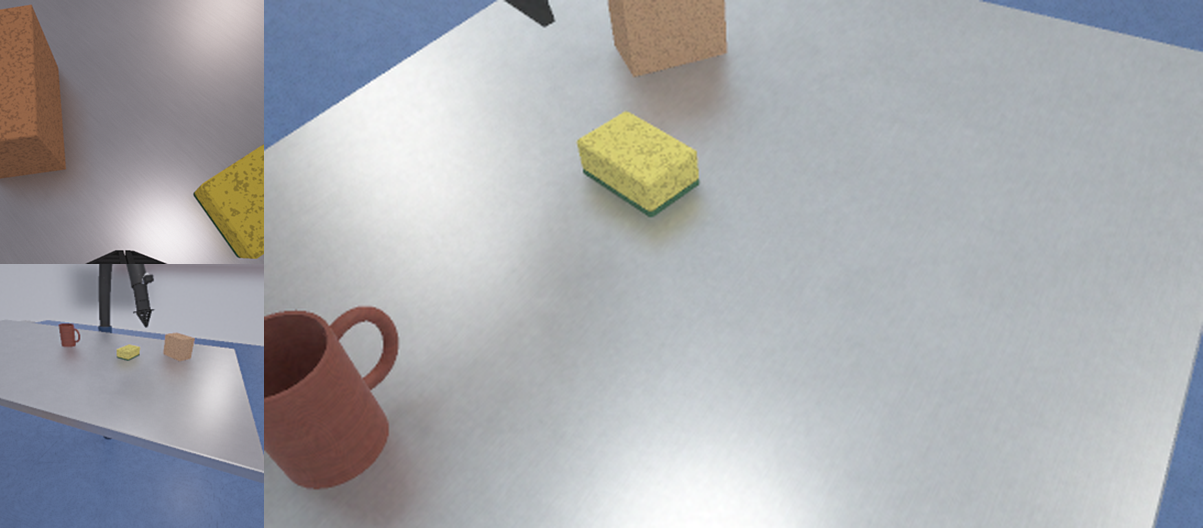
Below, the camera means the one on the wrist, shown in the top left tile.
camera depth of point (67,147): 28.8 cm.
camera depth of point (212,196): 23.4 cm.
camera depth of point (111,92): 30.7 cm.
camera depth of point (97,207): 26.9 cm.
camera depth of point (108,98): 30.5 cm.
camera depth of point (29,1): 34.7 cm.
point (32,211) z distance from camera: 26.9 cm.
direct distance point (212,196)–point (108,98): 13.2 cm.
